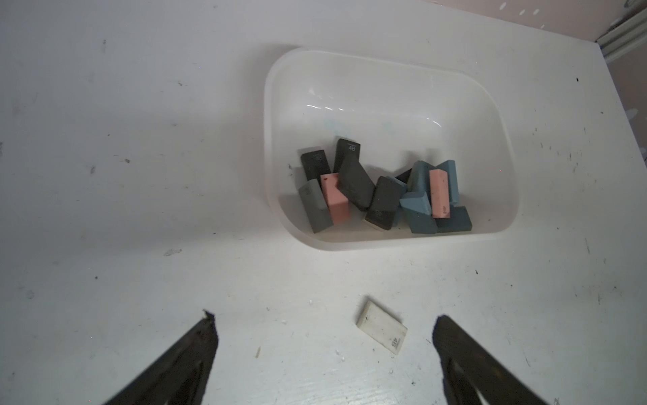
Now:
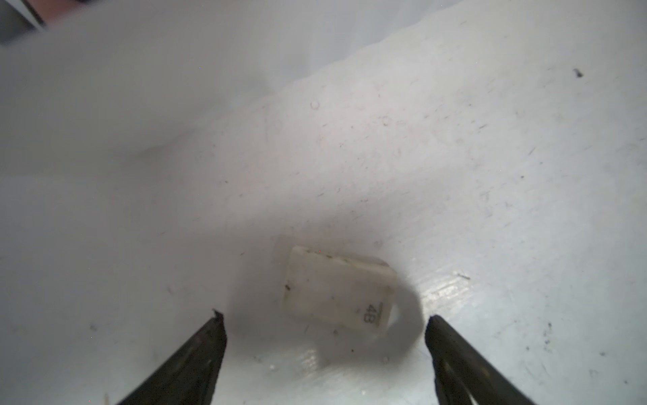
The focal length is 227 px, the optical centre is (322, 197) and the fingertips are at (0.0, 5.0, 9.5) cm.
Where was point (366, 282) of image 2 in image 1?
[395, 327]
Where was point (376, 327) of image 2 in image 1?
[395, 349]
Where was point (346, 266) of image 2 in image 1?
[389, 318]
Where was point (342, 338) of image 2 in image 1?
[376, 354]
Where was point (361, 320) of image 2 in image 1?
[390, 344]
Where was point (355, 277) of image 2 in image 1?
[392, 324]
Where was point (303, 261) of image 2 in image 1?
[375, 309]
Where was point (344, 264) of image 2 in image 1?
[389, 317]
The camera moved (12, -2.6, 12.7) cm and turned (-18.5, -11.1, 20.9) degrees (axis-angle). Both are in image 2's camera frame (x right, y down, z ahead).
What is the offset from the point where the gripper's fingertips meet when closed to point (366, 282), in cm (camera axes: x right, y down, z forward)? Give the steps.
In image 1: (395, 327)
Lens distortion: small
Corrected for the turn = (395, 327) rotated by (18.5, 11.1, -20.9) degrees = (466, 211)
Shift in x = 466 - 366 = 100 px
Pixels from centre = 466 - 322 = 144 px
Depth = (focal length * move right - pixels from centre * move ahead) / shift = (227 * 12 - 144 * 12.7) / 100 = (2724 - 1828.8) / 100 = 895.2 / 100 = 9.0 cm
Right of the camera ≈ 1.7 cm
Down from the camera ≈ 3.1 cm
From the fingertips = (right, down, depth) - fingertips = (1.7, 3.1, 9.0) - (0.0, 5.0, 9.5) = (1.7, -1.9, -0.5) cm
If I closed now, would that point be between the fingertips? no
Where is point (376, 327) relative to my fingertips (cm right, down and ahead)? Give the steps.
In image 1: (395, 349)
Lens distortion: small, but non-square pixels can throw off triangulation
Depth ≈ 9.2 cm
Right of the camera ≈ 2.2 cm
Down from the camera ≈ 4.9 cm
From the fingertips = (right, down, depth) - fingertips = (2.2, 4.9, 9.2) - (0.0, 5.0, 9.5) = (2.2, -0.1, -0.3) cm
If I closed now, would that point be between the fingertips? maybe
